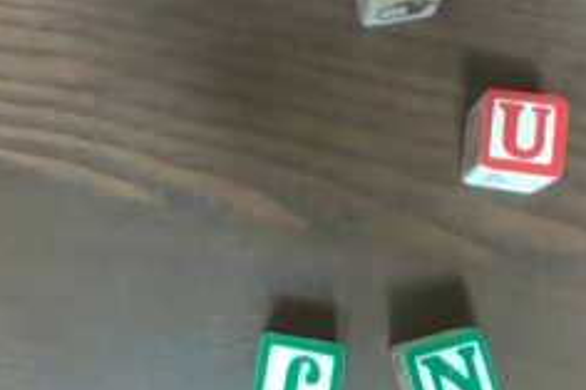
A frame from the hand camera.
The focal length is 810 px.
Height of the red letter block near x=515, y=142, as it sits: 0.031 m
